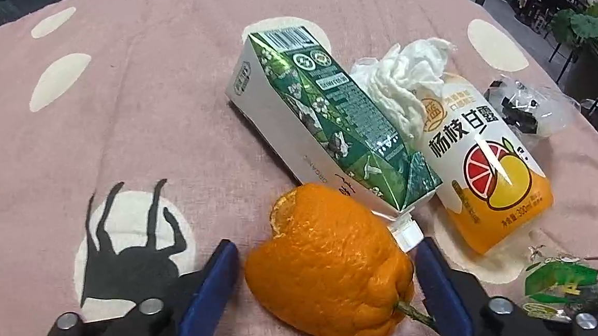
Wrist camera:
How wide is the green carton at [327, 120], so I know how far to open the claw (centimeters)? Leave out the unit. 5.6
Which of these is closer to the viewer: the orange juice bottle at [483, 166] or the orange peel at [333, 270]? orange peel
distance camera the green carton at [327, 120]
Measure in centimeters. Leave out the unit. 14.4
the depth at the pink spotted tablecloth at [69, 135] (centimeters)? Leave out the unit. 15.6
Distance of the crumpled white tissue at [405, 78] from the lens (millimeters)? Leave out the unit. 172
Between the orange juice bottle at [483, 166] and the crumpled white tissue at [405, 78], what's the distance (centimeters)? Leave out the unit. 6.5
